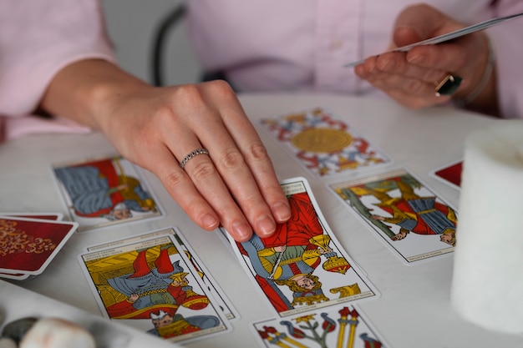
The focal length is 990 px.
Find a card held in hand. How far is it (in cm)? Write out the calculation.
Location: (302, 259)
Opposite edges: (282, 183), (334, 305)
Apparent span = √((334 - 282)² + (305 - 183)²) = 133 px
Actual span ≈ 8.2 cm
Depth = focal length · actual span / apparent span = 990 · 8.2 / 133 = 61.0 cm
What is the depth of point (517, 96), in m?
0.855
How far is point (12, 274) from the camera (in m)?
0.601
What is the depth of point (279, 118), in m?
0.813
